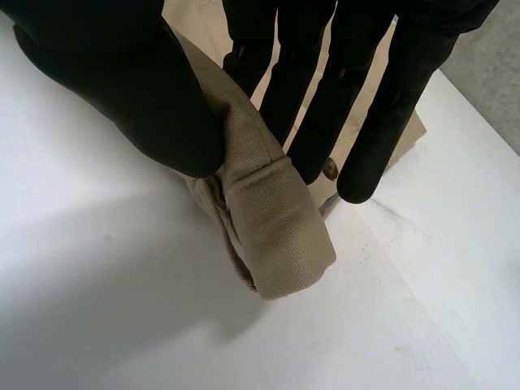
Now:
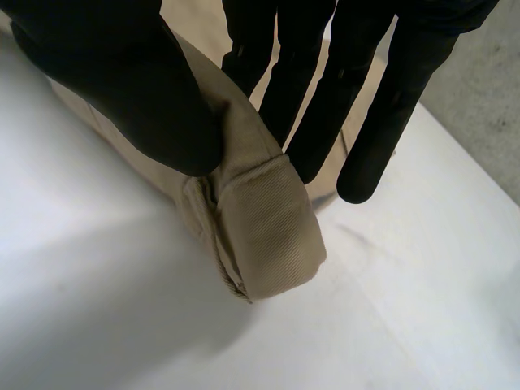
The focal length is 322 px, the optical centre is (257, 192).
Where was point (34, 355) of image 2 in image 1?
[86, 298]
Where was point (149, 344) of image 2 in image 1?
[190, 297]
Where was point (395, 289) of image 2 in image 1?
[423, 262]
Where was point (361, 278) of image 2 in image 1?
[389, 249]
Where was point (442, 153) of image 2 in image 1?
[471, 132]
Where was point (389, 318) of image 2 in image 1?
[417, 289]
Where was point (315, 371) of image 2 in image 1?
[346, 333]
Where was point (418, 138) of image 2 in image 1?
[446, 115]
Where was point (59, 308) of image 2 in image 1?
[106, 258]
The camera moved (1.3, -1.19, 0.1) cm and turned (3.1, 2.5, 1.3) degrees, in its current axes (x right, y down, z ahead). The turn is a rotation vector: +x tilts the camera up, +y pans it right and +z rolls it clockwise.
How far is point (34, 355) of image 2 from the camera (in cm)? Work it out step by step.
Same point in image 1: (86, 298)
Lens distortion: small
Corrected for the turn = (86, 298) rotated by (-3.1, -2.5, -1.3) degrees = (67, 325)
Disparity in x = 67 - 34 = 33 px
Pixels from centre = 67 - 257 = -190 px
Depth = (focal length * move right - pixels from centre * move ahead) / disparity = (322 * 1.3 - (-190) * 0.1) / 33 = (418.6 - (-19)) / 33 = 437.6 / 33 = 13.3 cm
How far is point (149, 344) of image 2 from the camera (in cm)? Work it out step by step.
Same point in image 1: (190, 297)
Lens distortion: small
Corrected for the turn = (190, 297) rotated by (-3.1, -2.5, -1.3) degrees = (176, 320)
Disparity in x = 176 - 149 = 27 px
Pixels from centre = 176 - 257 = -81 px
Depth = (focal length * move right - pixels from centre * move ahead) / disparity = (322 * 1.3 - (-81) * 0.1) / 27 = (418.6 - (-8.1)) / 27 = 426.7 / 27 = 15.8 cm
